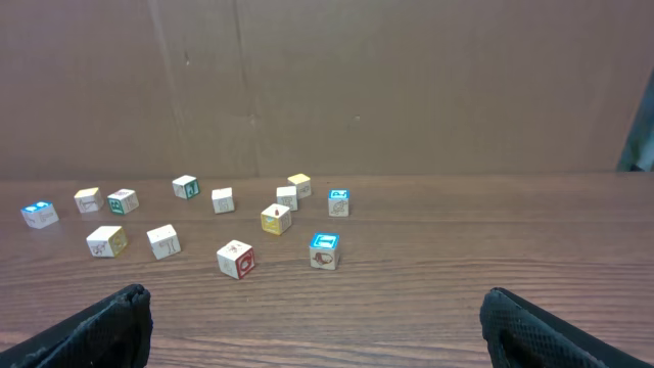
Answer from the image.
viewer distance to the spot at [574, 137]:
0.58 m
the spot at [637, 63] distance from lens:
0.52 m
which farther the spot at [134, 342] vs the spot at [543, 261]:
the spot at [543, 261]
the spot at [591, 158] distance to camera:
0.60 m
